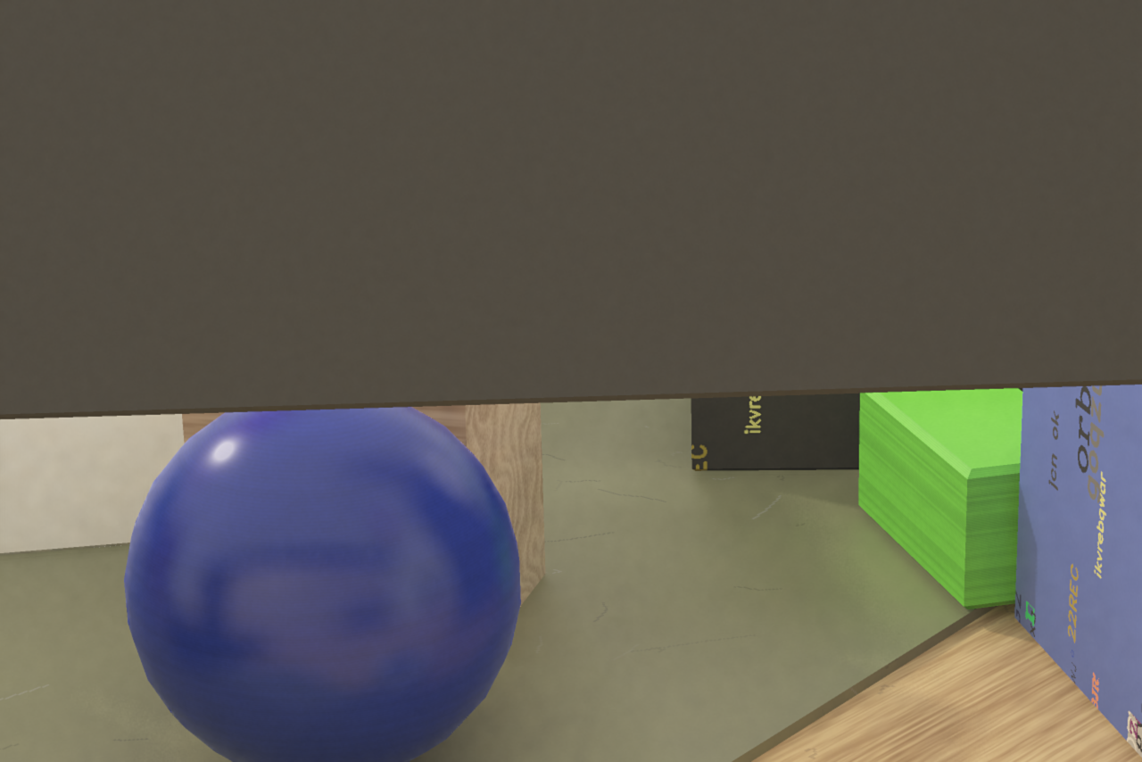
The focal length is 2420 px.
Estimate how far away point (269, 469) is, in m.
0.385
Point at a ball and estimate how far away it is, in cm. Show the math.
Position in the image: (323, 584)
Endpoints: (125, 592), (519, 580)
Size in pixels = √((519 − 125)² + (592 − 580)²) = 394 px
Physical size ≈ 6.5 cm
Depth = focal length × physical size ÷ size in pixels = 2420 × 6.5 ÷ 394 = 39.9 cm
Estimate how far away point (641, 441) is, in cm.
57.4
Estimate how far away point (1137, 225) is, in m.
0.285
